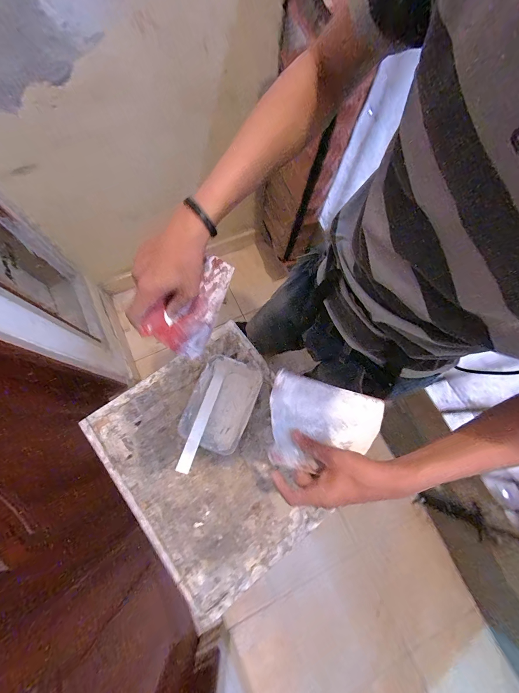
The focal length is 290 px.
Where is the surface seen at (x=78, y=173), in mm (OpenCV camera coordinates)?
(-629, -599, 1017)

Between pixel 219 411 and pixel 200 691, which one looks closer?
pixel 219 411

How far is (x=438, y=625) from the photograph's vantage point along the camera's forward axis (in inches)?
49.49

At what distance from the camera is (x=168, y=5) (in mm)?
707

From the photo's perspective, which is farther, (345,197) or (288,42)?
(345,197)

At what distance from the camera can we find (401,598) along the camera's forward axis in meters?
1.31

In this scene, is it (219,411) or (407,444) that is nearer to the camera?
(219,411)

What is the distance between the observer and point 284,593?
1.30 meters

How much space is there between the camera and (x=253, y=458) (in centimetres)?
59.1

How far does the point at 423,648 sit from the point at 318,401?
154.2 centimetres

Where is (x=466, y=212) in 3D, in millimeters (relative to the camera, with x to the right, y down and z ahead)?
(182, -118, 258)

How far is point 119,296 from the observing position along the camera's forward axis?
1591 millimetres

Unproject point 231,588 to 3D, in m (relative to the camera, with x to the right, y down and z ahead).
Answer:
(-0.051, 0.445, 0.539)

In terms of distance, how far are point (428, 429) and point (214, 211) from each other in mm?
1057

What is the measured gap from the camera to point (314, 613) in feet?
4.22

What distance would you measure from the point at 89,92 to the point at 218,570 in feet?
3.91

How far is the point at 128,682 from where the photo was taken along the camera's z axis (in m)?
0.92

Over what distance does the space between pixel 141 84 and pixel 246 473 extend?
3.577ft

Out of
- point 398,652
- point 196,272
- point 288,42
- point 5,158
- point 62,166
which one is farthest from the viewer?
point 398,652

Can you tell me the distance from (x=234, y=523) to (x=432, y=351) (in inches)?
18.41

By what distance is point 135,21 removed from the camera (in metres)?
0.70

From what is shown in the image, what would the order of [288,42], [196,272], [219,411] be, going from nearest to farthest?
[196,272]
[219,411]
[288,42]

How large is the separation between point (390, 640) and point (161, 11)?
2267mm
